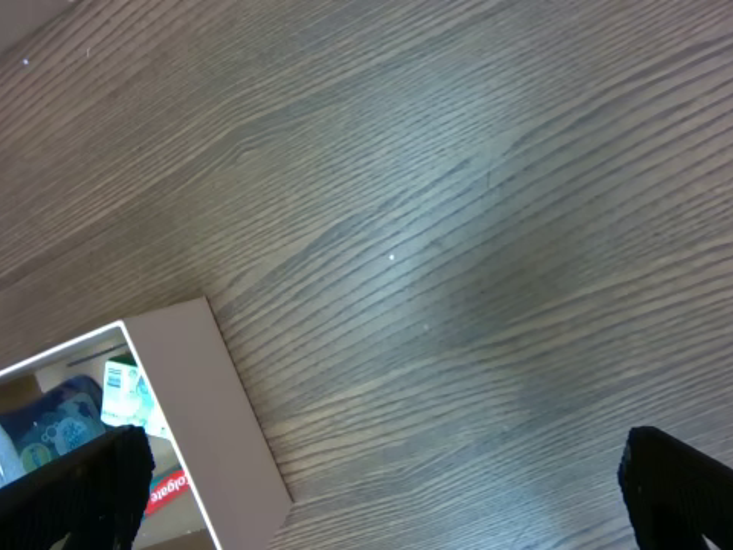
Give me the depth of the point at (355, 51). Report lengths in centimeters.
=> 36 cm
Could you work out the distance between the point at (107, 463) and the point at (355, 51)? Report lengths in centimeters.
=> 34 cm
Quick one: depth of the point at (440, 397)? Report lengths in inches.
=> 15 in
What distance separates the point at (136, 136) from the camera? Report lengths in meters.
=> 0.40 m
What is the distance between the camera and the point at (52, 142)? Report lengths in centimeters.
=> 42 cm
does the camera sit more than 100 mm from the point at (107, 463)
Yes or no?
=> no
